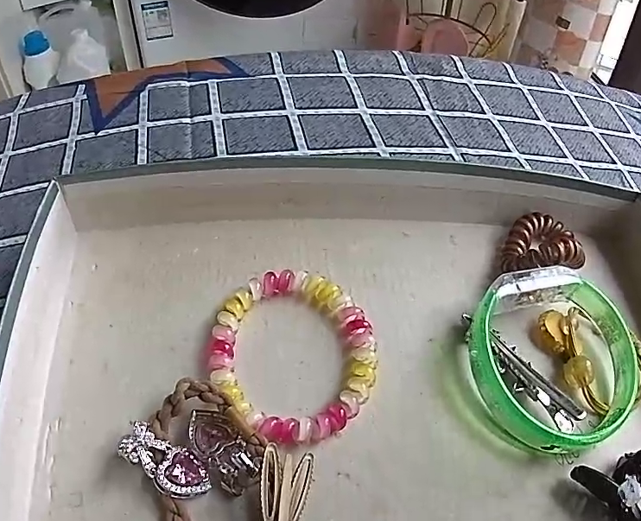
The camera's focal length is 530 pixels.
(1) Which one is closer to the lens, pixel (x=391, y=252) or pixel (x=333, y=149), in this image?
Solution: pixel (x=391, y=252)
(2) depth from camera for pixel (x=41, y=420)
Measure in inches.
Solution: approximately 6.8 inches
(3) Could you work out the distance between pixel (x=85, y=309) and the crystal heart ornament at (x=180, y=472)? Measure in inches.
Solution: approximately 3.4 inches
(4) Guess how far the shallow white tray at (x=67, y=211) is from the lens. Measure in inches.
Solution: approximately 8.8 inches
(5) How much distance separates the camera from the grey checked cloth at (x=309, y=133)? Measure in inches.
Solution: approximately 11.6 inches
